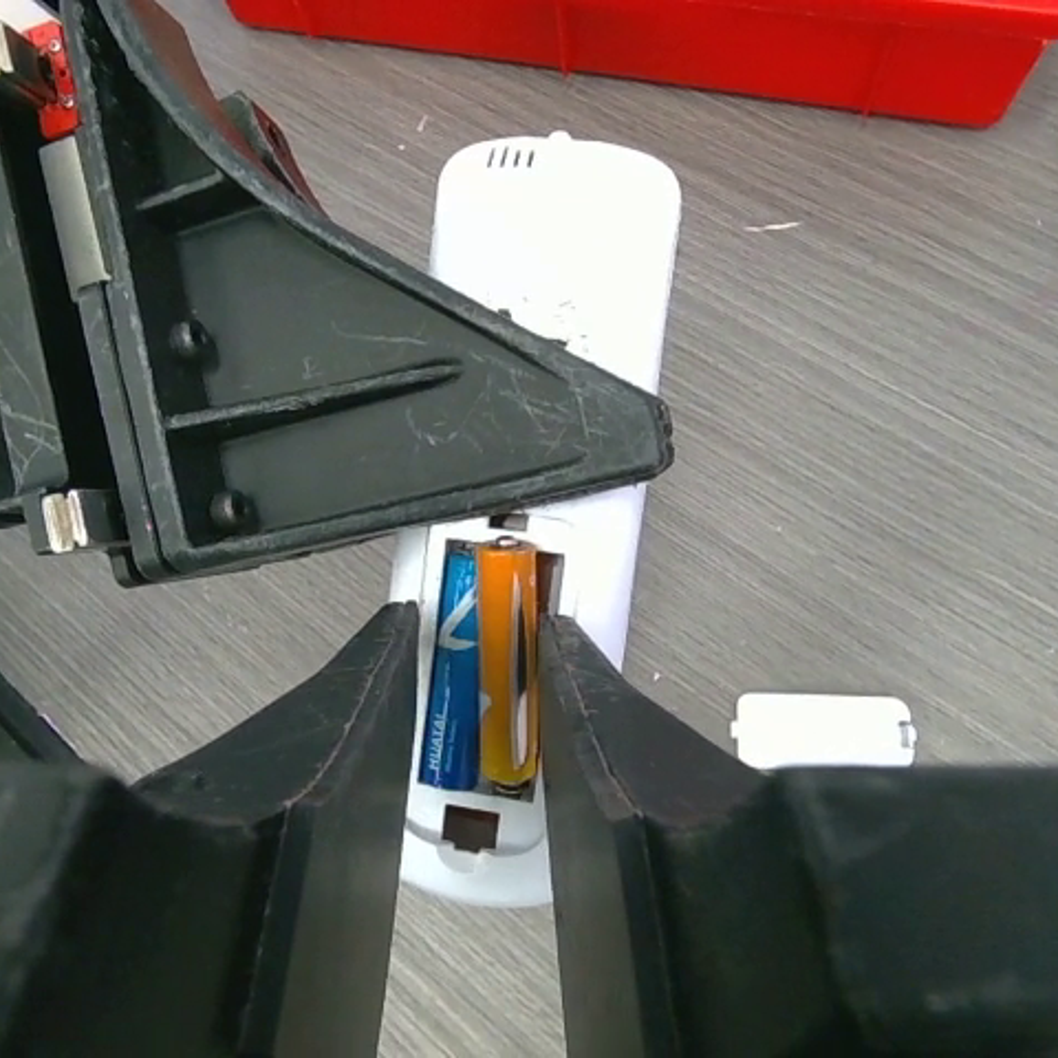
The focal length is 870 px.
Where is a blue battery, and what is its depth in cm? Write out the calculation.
Pixel: (450, 721)
Opposite edges: (448, 787), (453, 549)
Size in the image = √((453 − 448)² + (787 − 549)²) = 238 px
Real size ≈ 4.1 cm
Depth = focal length × real size ÷ size in the image = 870 × 4.1 ÷ 238 = 15.0 cm
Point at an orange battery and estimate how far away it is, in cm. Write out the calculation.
Pixel: (510, 611)
Opposite edges: (507, 538), (510, 792)
Size in the image = √((510 − 507)² + (792 − 538)²) = 254 px
Real size ≈ 4.3 cm
Depth = focal length × real size ÷ size in the image = 870 × 4.3 ÷ 254 = 14.7 cm
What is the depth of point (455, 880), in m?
0.153
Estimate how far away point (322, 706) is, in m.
0.099
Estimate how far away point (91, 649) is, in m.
0.371
